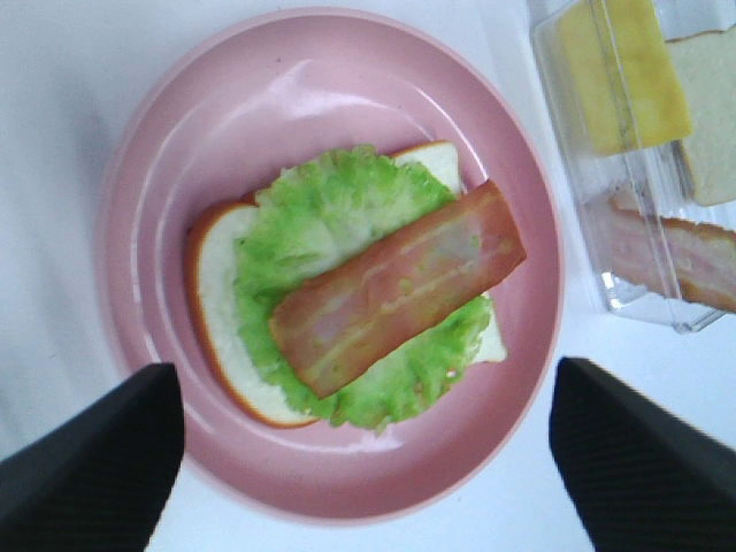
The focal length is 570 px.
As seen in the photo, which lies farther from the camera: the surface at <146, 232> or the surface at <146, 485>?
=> the surface at <146, 232>
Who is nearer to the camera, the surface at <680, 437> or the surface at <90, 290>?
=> the surface at <680, 437>
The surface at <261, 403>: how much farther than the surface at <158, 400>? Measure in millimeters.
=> 114 millimeters
